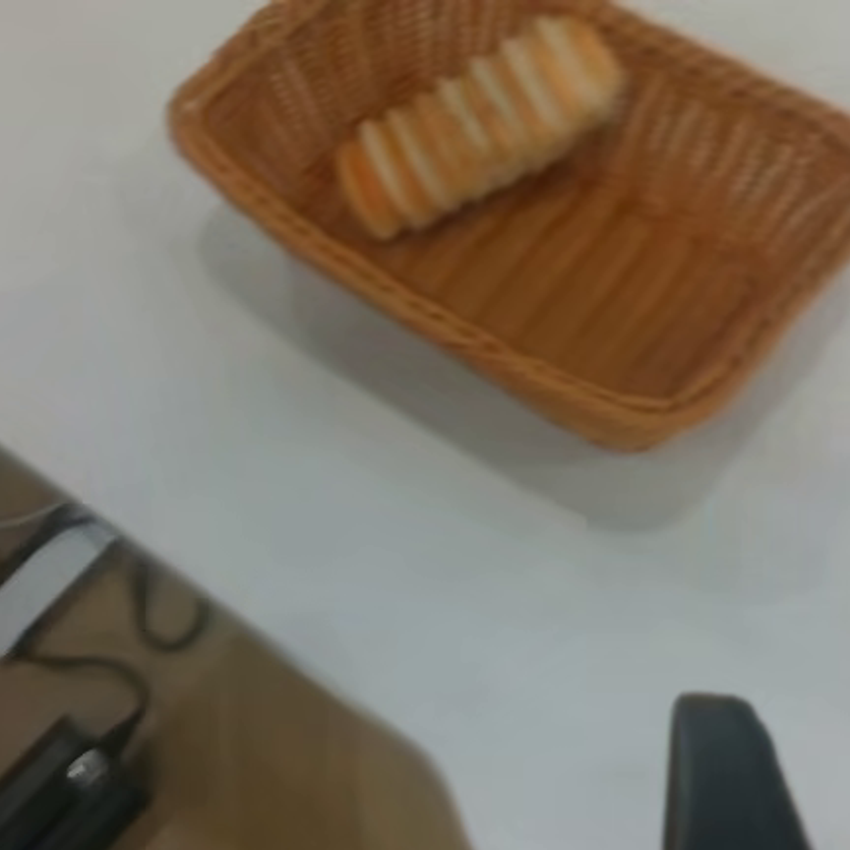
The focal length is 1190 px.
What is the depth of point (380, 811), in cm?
130.2
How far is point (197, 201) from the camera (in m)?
0.636
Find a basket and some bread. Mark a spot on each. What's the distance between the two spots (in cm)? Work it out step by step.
Basket: at (620, 286), depth ≈ 59.4 cm
Bread: at (496, 122), depth ≈ 56.9 cm
Gap across the image ≈ 9.6 cm
Depth gap = 59.4 - 56.9 = 2.5 cm
Total distance = √(gap across the image² + depth gap²) = √(9.6² + 2.5²) = 9.9 cm
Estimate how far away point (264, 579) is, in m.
0.536
